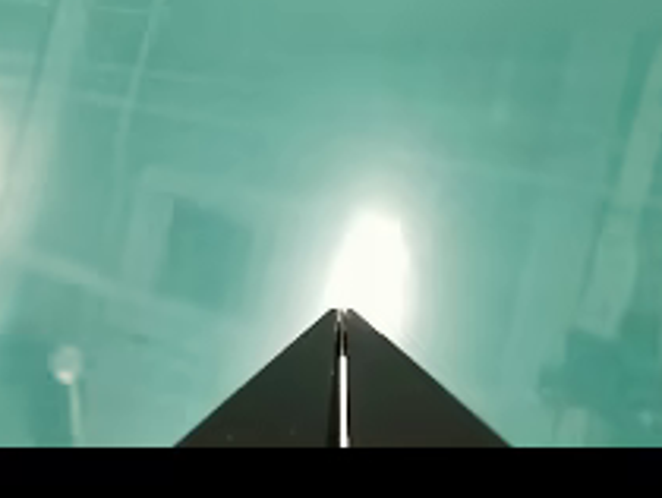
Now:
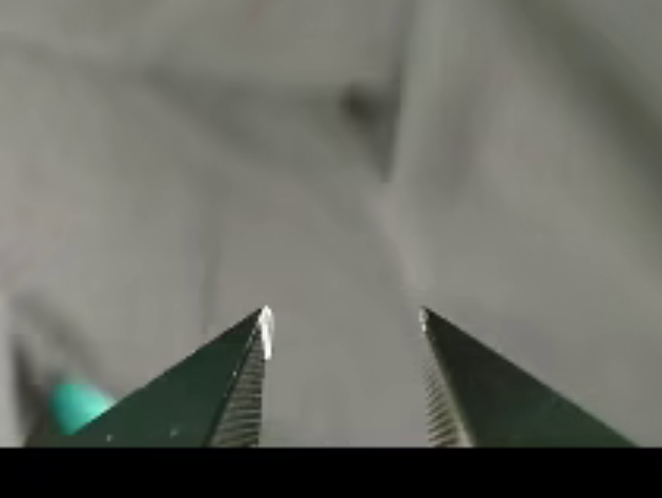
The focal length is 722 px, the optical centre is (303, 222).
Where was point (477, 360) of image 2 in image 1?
on the gripper
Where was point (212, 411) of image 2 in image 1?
on the gripper
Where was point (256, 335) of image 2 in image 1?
on the gripper
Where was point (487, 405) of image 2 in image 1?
on the gripper
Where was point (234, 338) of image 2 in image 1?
on the gripper
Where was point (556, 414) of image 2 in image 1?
on the gripper
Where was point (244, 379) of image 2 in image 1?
on the gripper
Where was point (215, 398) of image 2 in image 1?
on the gripper
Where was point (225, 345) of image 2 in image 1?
on the gripper
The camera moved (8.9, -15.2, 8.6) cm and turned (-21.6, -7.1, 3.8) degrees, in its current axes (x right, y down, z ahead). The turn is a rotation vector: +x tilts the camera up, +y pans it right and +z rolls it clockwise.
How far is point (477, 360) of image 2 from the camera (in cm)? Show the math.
In image 1: it moves with the camera, so can't triangulate
Depth by eye: about 13.4 cm
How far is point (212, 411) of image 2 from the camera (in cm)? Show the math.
In image 1: it moves with the camera, so can't triangulate
Depth by eye: about 12.1 cm
